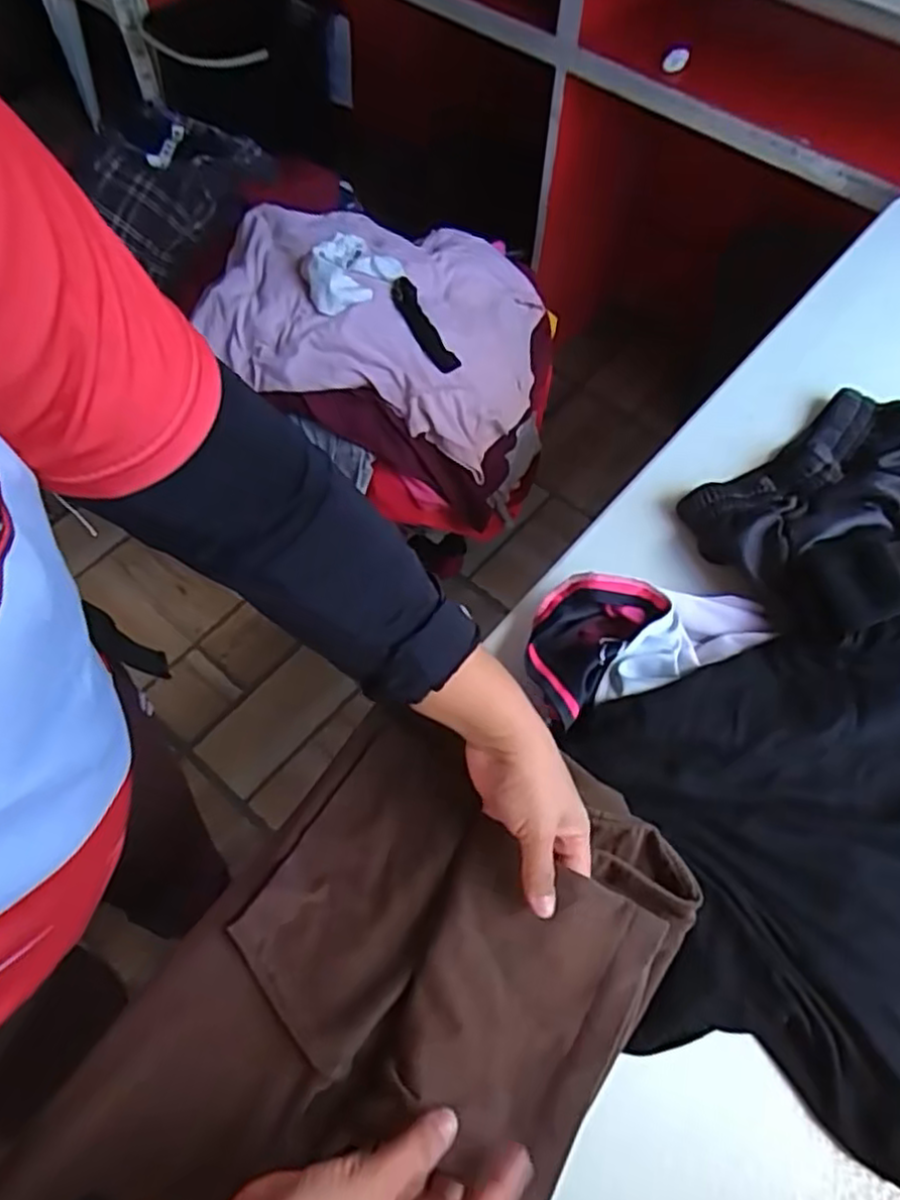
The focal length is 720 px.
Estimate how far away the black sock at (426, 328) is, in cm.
100.2
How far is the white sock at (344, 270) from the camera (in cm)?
97.7
